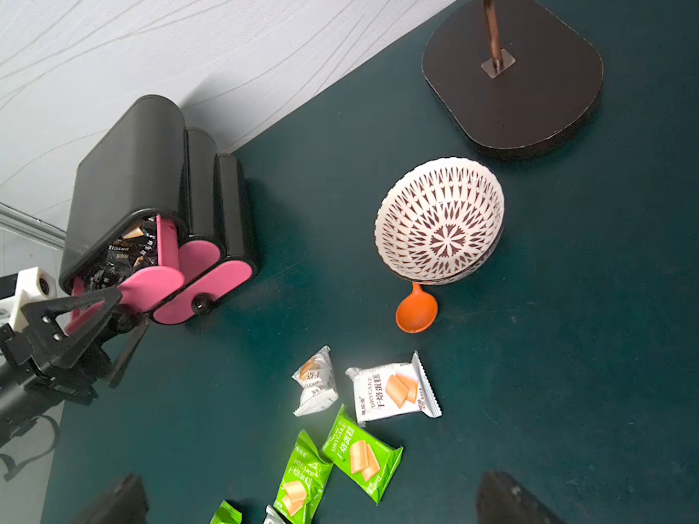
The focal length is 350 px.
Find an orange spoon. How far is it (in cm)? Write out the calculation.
Pixel: (417, 310)
Endpoints: (405, 331), (428, 294)
Apparent size = sqrt((428 - 405)^2 + (331 - 294)^2) = 44 px
True size: about 4.2 cm
Distance from the camera = focal length * true size / apparent size = 350 * 4.2 / 44 = 33.4 cm
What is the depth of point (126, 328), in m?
0.396
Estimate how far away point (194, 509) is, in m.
0.430
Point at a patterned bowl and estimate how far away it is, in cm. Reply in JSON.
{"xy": [438, 224], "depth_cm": 35.8}
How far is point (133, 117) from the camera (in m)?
0.458
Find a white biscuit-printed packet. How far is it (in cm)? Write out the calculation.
Pixel: (393, 388)
Endpoints: (354, 402), (429, 384)
Apparent size = sqrt((429 - 354)^2 + (402 - 384)^2) = 77 px
True size: about 7.5 cm
Distance from the camera = focal length * true size / apparent size = 350 * 7.5 / 77 = 34.1 cm
